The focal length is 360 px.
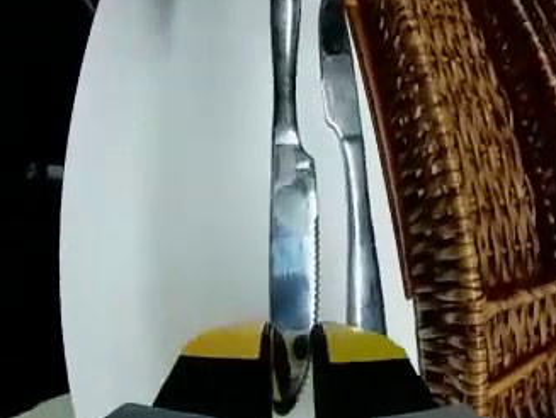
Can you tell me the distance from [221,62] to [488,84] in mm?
163

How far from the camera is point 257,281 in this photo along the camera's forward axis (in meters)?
0.17

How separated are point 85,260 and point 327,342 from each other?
5.25 inches

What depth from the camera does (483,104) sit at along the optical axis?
18.2 cm

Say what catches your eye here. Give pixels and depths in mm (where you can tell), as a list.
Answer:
- wicker cutlery basket (524,114): 168 mm
- inner knife (347,158): 180 mm
- outer knife (289,191)
- thin wooden strip (357,46): 191 mm

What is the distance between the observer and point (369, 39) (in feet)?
0.61

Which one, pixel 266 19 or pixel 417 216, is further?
pixel 266 19

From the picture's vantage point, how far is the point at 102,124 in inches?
7.26

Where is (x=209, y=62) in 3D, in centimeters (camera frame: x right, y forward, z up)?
(-4.0, 19.3, 8.4)

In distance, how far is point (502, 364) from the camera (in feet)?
0.50

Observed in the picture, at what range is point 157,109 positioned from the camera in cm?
18.6

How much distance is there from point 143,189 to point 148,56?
8.3cm

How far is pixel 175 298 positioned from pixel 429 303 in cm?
11.8

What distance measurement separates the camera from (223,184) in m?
0.18

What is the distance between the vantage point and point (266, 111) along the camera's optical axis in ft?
0.61

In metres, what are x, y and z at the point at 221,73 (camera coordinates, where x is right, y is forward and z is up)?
(-0.032, 0.191, 0.076)
